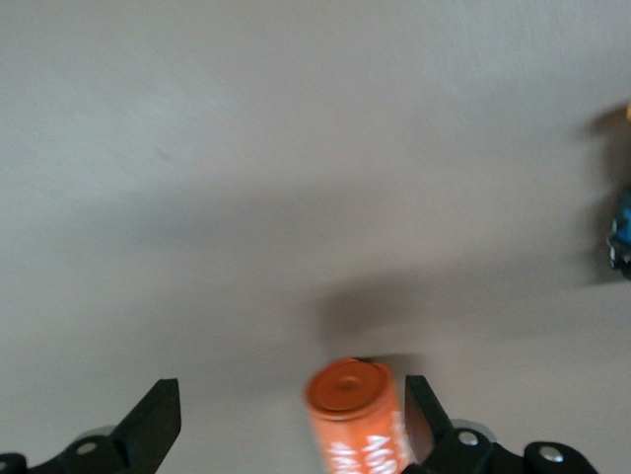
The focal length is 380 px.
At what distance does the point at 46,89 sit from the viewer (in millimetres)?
185

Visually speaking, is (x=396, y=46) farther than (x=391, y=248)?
No

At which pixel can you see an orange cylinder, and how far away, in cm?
[358,416], 17.8 cm

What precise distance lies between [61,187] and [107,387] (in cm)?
12.6

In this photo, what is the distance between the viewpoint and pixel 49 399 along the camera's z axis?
0.246 m

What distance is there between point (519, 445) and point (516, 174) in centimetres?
15.4

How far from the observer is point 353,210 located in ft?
0.607

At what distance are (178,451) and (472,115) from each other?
26.1 cm

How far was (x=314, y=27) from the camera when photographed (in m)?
0.163

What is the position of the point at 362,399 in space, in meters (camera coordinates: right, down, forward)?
(0.021, 0.076, 0.184)

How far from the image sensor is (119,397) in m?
0.238

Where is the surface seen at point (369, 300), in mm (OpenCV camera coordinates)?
(26, 31, 199)

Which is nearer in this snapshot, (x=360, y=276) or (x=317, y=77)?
(x=317, y=77)

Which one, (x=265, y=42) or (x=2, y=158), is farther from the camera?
(x=2, y=158)

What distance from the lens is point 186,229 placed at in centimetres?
19.8

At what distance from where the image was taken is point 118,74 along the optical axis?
17.9cm

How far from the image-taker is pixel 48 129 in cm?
19.1

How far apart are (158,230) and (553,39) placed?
0.659ft
